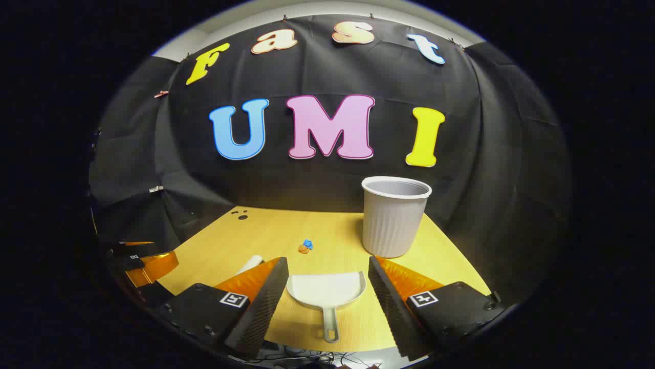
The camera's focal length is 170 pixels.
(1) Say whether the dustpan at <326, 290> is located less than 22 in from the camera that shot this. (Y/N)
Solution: Y
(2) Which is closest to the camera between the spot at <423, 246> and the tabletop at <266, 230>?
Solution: The spot at <423, 246>.
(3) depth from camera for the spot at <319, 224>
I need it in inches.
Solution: The depth is 29 in.
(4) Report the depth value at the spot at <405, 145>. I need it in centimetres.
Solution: Maybe 68 cm.
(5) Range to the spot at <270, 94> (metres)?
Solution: It's about 0.58 m away.
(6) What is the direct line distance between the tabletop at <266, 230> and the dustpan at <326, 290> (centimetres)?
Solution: Somewhere around 41 cm.
